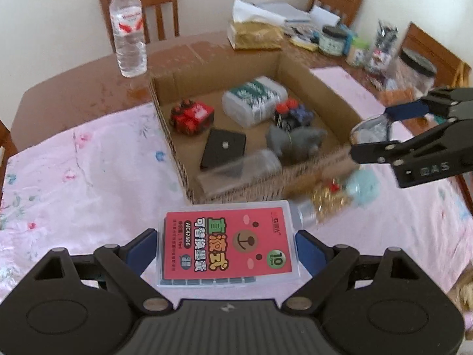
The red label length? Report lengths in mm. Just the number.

76

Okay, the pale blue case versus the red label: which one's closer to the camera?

red label

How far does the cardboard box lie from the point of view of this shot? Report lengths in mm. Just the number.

352

